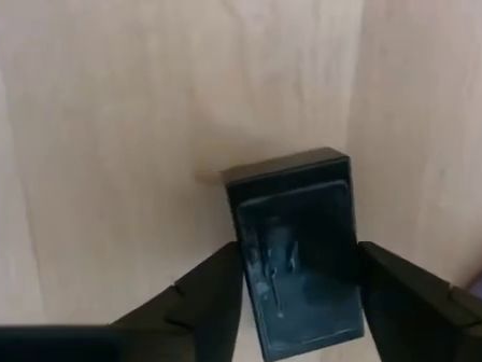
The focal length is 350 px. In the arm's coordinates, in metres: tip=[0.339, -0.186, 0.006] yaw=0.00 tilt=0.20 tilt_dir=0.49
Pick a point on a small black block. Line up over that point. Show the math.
Small black block: at (296, 250)
Where the gripper would land: (298, 255)
Offset right in the image ≈ -0.003 m
Offset up in the image ≈ 0.006 m
Image right, in the arm's axes = (cos(yaw), sin(yaw)) = (cos(0.00), sin(0.00)) = (1.000, 0.000)
Image up, in the arm's axes = (-sin(yaw), cos(yaw)) = (0.000, 1.000)
Move = offset right * image right + offset up * image up = -0.003 * (1.000, 0.000) + 0.006 * (0.000, 1.000) = (-0.003, 0.006) m
Target = tip + move = (0.339, -0.186) + (-0.003, 0.006) = (0.336, -0.180) m
Length of the move = sqrt((-0.003)^2 + 0.006^2) = 0.007 m
Lined up before moving (within 0.02 m)? 0.007 < 0.02, so yes
